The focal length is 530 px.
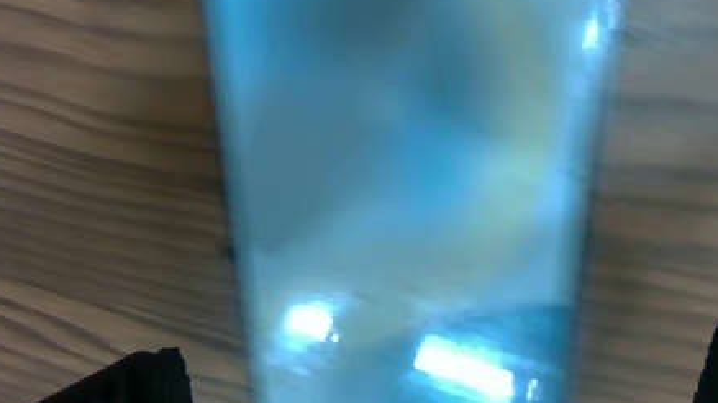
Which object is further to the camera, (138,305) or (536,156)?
(138,305)

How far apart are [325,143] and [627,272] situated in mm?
74

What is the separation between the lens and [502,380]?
120 mm

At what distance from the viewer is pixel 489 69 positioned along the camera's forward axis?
0.095 meters

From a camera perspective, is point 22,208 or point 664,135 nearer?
point 664,135

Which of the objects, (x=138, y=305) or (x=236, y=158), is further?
(x=138, y=305)

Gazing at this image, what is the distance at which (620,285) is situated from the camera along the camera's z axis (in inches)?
4.64

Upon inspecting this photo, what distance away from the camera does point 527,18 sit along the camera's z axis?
0.090 meters

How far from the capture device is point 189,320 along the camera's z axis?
0.470 ft

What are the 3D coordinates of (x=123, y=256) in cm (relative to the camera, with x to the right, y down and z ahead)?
(-5.7, 1.4, 14.0)

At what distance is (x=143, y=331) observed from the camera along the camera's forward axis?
0.482 feet

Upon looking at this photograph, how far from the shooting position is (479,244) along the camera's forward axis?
108mm

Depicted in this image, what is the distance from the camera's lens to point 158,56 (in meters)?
0.119

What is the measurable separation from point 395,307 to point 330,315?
15 millimetres

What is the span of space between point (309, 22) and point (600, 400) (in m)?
0.114

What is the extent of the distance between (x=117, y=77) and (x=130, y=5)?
0.016m

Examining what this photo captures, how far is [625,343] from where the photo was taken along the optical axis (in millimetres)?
123

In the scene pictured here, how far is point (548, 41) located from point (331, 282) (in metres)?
0.066

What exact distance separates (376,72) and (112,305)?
0.313ft

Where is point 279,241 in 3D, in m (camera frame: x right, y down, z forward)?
(-0.016, 0.008, 0.117)

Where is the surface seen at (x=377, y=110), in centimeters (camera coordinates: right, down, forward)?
(0.4, -1.7, 10.2)
